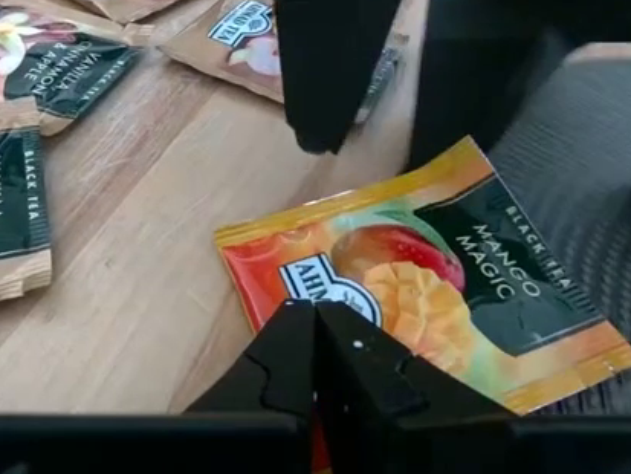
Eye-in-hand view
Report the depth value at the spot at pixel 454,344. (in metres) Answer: 0.123 m from the camera.
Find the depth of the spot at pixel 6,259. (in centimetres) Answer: It's roughly 11.4 cm from the lens.
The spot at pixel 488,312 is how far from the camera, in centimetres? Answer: Somewhere near 13.0 cm.
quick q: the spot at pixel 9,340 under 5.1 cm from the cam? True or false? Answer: false
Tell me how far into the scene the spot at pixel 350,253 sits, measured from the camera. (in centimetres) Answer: Around 13.1 cm.
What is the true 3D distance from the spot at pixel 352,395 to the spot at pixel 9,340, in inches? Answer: Estimated: 3.4 in.
